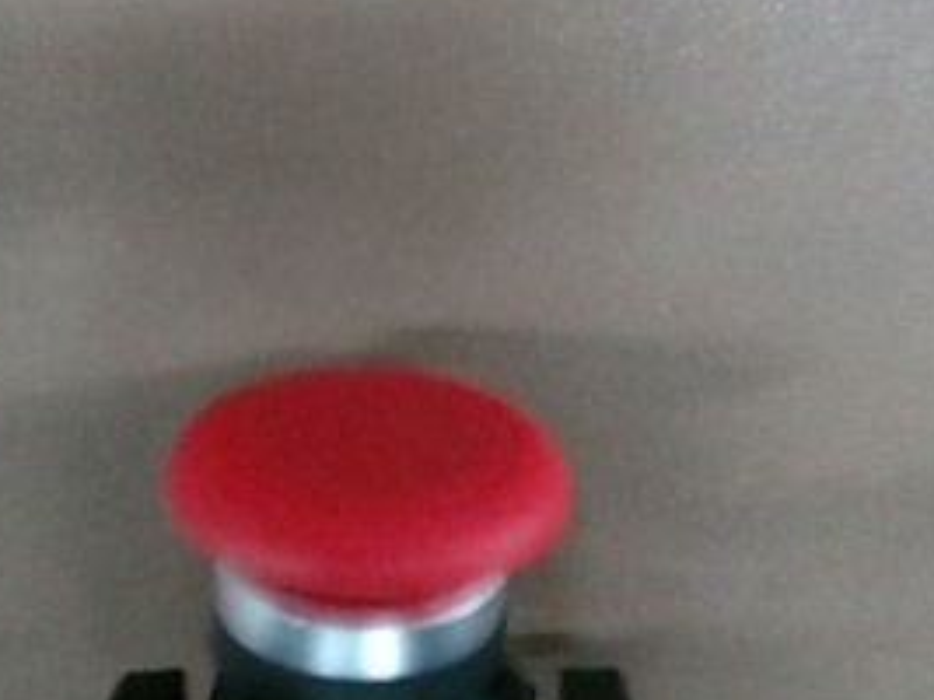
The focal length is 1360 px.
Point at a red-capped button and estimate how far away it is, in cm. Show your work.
Position in the image: (355, 484)
Opposite edges: (166, 486), (568, 486)
Size in the image = 568 − 166 = 402 px
Real size ≈ 3.8 cm
Depth = focal length × real size ÷ size in the image = 1360 × 3.8 ÷ 402 = 12.9 cm
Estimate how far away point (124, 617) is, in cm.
16.0
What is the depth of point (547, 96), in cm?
14.8
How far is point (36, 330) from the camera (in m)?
0.152
